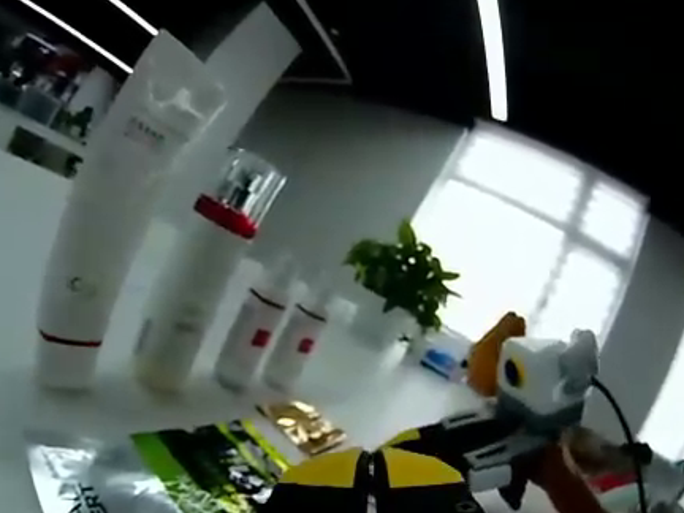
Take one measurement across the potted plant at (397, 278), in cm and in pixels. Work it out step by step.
Physical size ≈ 30.8 cm
Endpoints: (385, 242), (416, 332)
Apparent size = √((416 − 385)² + (332 − 242)²) = 95 px
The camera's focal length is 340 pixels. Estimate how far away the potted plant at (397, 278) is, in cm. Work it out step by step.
Depth = focal length × physical size / apparent size = 340 × 30.8 / 95 = 110.2 cm
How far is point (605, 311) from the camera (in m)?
2.05
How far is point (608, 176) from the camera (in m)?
2.19
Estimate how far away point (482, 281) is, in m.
2.44
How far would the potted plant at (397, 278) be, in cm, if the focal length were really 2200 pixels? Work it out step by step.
Depth = focal length × physical size / apparent size = 2200 × 30.8 / 95 = 713.3 cm
